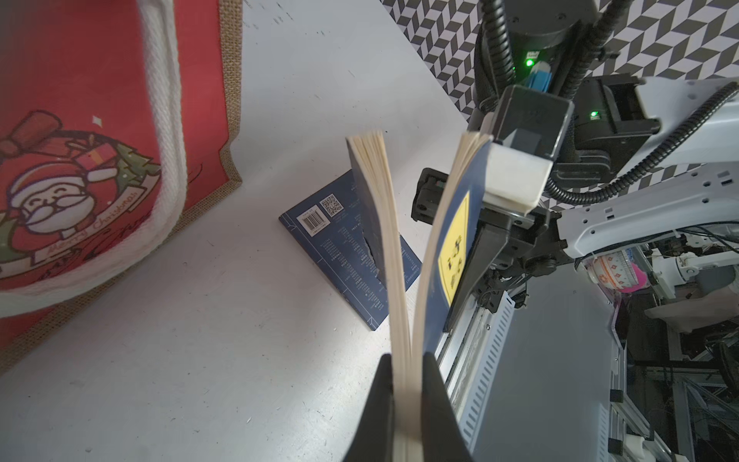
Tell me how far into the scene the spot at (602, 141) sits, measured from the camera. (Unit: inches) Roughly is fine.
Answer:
approx. 8 in
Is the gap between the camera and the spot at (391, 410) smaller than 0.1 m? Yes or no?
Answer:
yes
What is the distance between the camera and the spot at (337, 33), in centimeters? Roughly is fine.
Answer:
approx. 54 cm
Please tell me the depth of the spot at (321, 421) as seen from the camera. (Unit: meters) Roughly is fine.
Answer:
approx. 0.30 m
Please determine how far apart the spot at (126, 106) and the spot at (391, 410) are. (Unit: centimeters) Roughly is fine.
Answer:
approx. 20 cm
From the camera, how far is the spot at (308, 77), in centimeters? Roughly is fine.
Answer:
approx. 47 cm
